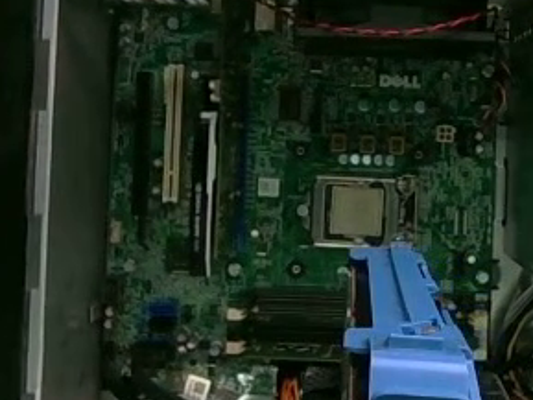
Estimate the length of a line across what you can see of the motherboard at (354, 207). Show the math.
Physical span ≈ 24.2 cm
Endpoints: (110, 199), (494, 213)
Apparent span = √((494 - 110)² + (213 - 199)²) = 384 px
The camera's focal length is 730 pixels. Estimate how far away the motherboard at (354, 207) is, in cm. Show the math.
Distance = focal length × physical span / apparent span = 730 × 24.2 / 384 = 46.0 cm
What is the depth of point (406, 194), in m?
0.459
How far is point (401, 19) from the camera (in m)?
0.324
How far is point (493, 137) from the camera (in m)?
0.466
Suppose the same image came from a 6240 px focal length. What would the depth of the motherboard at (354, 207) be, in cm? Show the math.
Distance = focal length × physical span / apparent span = 6240 × 24.2 / 384 = 393.2 cm
